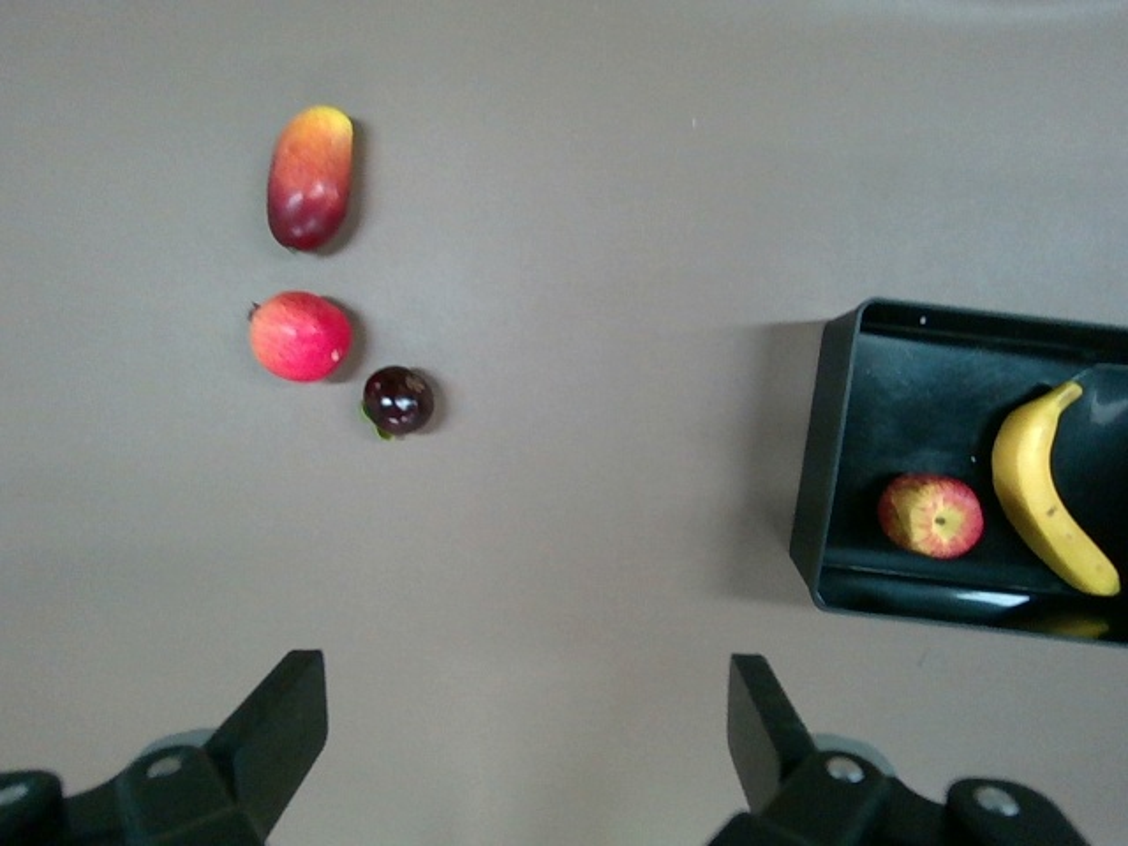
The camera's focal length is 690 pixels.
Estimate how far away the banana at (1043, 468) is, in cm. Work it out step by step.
Physical size ≈ 15.6 cm
Opposite edges: (1031, 403), (1066, 582)
Size in the image = √((1066 − 1031)² + (582 − 403)²) = 182 px
Distance = focal length × physical size ÷ size in the image = 690 × 15.6 ÷ 182 = 59.1 cm
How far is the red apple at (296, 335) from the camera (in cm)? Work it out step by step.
Physical size ≈ 8.0 cm
Opposite edges: (250, 327), (349, 344)
Size in the image = √((349 − 250)² + (344 − 327)²) = 100 px
Distance = focal length × physical size ÷ size in the image = 690 × 8.0 ÷ 100 = 55.2 cm
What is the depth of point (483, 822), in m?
0.669
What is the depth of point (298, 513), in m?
0.642
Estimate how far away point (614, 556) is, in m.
0.633
